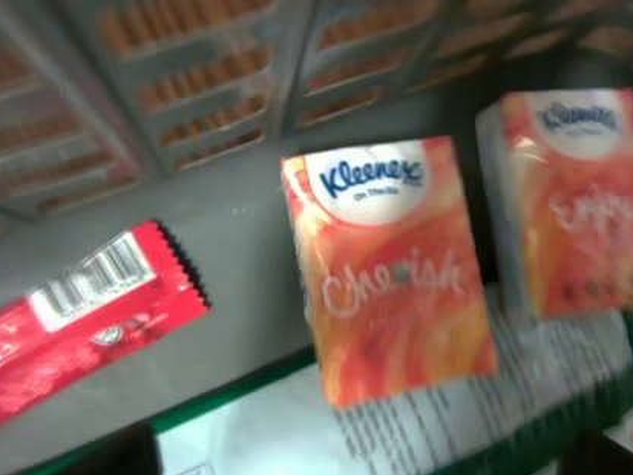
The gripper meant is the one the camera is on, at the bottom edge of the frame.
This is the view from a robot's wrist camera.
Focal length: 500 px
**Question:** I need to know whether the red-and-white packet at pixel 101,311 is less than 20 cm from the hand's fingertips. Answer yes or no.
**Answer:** Yes.

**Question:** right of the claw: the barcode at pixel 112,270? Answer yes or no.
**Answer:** No.

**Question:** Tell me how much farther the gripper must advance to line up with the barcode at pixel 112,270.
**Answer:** 0.060 m ahead.

